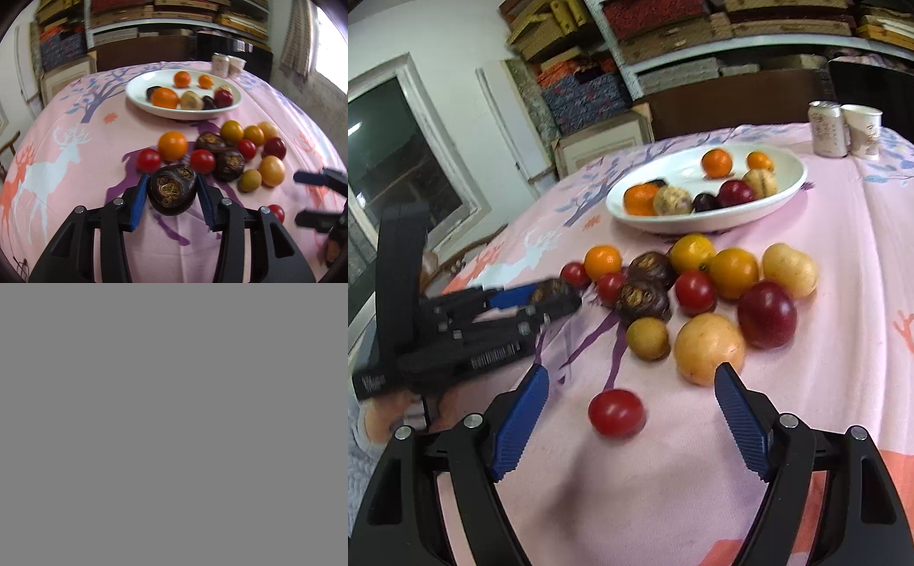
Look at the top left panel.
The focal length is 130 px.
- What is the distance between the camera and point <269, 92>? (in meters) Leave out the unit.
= 0.347
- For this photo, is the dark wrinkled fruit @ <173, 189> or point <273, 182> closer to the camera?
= dark wrinkled fruit @ <173, 189>
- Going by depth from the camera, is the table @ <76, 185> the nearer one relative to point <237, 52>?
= yes
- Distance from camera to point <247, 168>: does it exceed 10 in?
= no
